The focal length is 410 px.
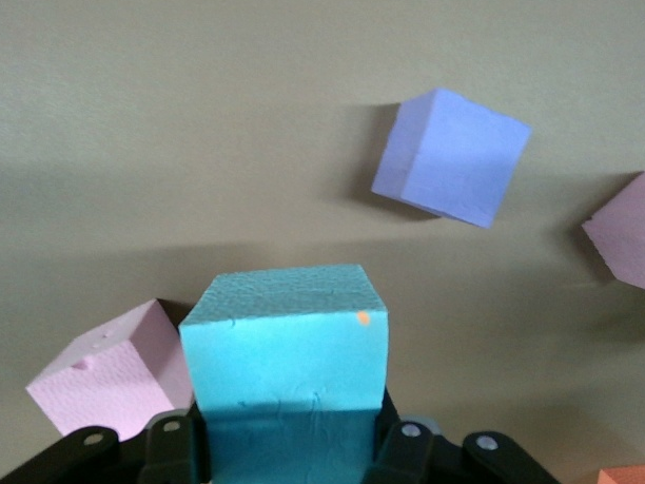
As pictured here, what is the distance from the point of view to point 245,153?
265 mm

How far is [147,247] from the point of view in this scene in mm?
268

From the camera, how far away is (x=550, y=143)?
29.3 cm

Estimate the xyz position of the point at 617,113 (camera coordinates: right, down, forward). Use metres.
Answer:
(0.214, -0.093, 0.295)

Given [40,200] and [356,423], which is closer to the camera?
[356,423]

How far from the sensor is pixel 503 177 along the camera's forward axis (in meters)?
0.23

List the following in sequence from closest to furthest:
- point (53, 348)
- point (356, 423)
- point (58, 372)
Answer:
point (356, 423), point (58, 372), point (53, 348)

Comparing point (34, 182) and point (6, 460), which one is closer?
point (34, 182)

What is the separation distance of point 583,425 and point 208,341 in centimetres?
37.8

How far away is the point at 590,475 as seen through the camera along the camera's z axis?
364mm

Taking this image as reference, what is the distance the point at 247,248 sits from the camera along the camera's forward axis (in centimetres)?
27.7

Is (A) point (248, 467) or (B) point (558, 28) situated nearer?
(A) point (248, 467)

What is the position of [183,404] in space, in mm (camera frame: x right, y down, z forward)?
(-83, 97, 241)

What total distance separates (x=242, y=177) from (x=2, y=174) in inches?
5.66

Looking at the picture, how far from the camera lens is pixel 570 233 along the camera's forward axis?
31.1 centimetres

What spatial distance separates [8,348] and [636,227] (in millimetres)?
426

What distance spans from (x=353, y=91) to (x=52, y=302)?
241 mm

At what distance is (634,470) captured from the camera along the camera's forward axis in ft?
1.20

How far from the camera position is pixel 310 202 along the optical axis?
27.7 cm

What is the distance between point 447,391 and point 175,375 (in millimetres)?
209

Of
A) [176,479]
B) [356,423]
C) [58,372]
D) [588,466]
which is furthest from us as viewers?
[588,466]

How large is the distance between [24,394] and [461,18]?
0.39 m

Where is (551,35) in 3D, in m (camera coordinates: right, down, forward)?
(0.155, -0.140, 0.277)
